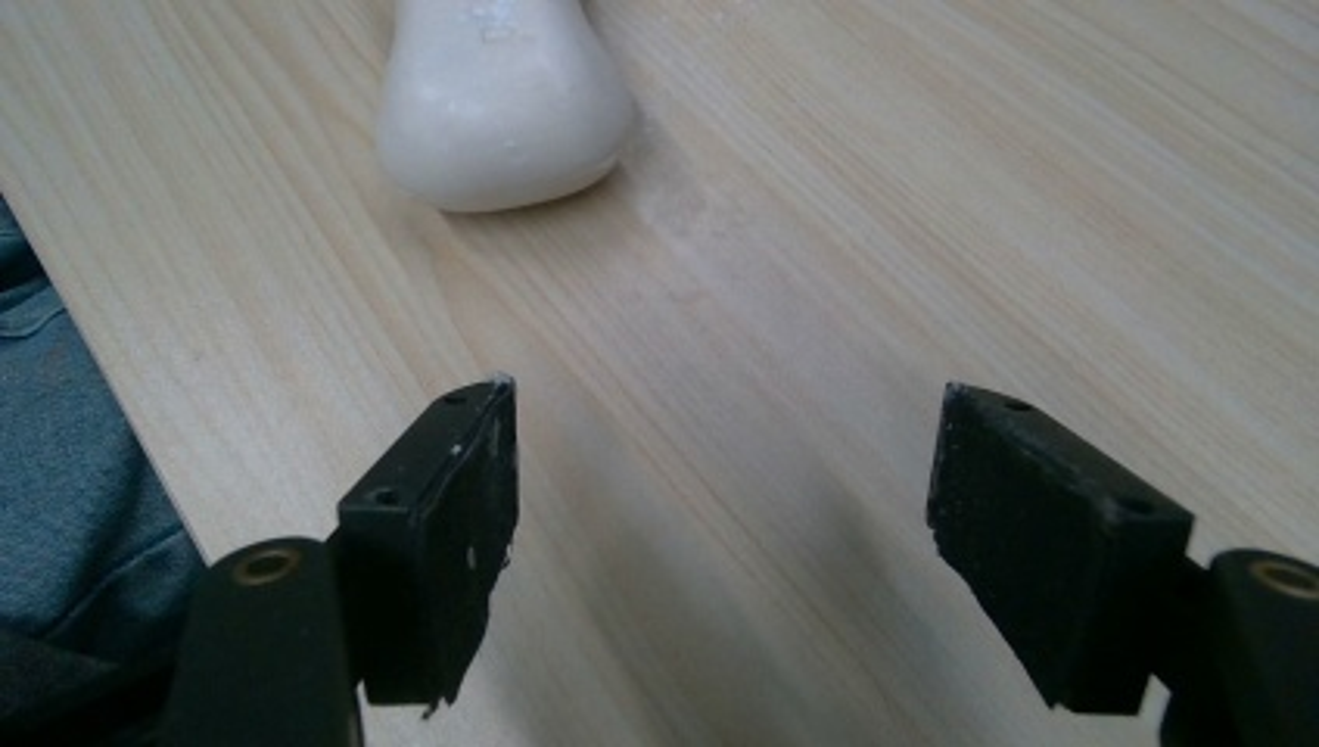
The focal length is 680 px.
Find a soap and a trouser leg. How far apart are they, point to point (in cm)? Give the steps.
Soap: at (502, 94), depth ≈ 12.5 cm
Trouser leg: at (69, 502), depth ≈ 20.9 cm
Gap across the image ≈ 17.9 cm
Depth gap = 20.9 − 12.5 = 8.4 cm
Straight-line distance = √(gap across the image² + depth gap²) = √(17.9² + 8.4²) = 19.8 cm
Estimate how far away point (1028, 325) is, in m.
0.141
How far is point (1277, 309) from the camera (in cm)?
14.1
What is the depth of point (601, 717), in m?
0.117
